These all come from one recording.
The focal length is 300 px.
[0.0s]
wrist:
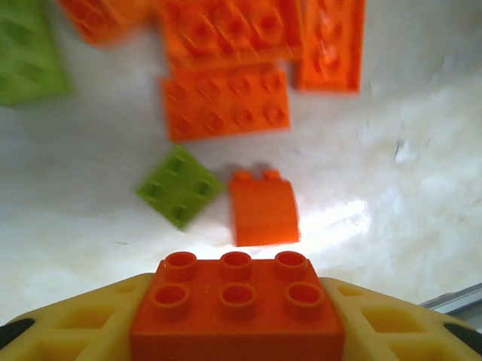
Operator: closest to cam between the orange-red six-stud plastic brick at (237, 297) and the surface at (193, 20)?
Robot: orange-red six-stud plastic brick at (237, 297)
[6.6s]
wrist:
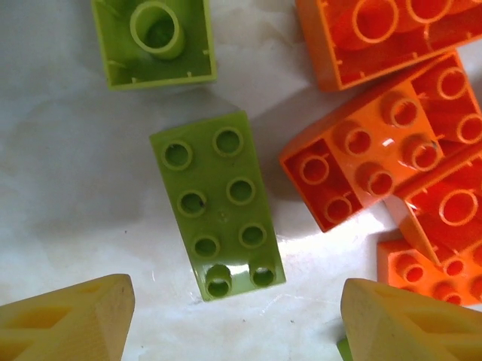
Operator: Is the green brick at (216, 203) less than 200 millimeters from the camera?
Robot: Yep.
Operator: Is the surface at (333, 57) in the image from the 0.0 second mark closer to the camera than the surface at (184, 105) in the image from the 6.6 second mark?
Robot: Nope.
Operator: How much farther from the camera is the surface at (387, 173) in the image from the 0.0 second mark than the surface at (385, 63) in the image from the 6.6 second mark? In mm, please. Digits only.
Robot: 89
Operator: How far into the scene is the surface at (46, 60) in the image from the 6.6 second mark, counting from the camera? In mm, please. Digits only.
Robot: 103
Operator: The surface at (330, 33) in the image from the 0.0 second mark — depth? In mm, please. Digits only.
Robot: 150
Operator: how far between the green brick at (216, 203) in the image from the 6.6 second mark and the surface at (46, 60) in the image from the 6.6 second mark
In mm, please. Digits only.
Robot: 78
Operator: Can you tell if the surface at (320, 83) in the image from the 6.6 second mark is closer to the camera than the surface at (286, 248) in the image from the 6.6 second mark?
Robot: Yep.
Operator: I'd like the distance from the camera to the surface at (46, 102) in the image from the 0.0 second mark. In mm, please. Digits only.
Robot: 148
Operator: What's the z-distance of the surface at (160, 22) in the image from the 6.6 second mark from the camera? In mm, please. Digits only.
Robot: 91
